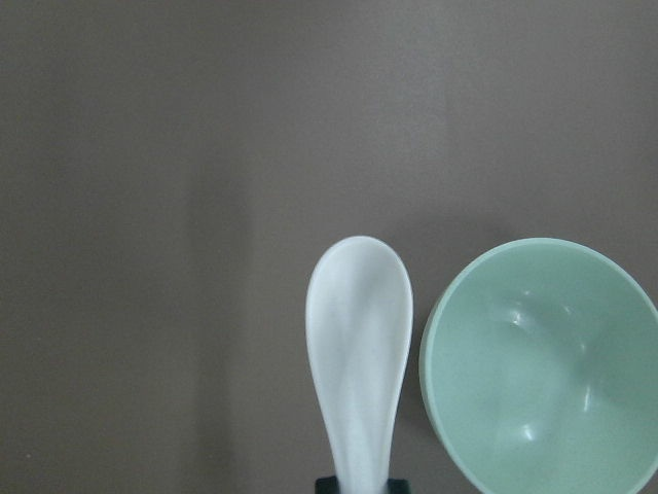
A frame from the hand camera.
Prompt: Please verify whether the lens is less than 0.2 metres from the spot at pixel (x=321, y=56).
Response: No

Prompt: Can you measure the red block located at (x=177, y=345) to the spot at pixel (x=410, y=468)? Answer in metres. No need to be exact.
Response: Not in the image

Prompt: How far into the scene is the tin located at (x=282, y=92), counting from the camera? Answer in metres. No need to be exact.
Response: Not in frame

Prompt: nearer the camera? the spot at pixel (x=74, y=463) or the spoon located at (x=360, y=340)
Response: spoon located at (x=360, y=340)

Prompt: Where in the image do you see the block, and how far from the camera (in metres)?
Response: Block not visible

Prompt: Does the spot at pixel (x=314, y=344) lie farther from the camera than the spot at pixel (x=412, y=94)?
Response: No

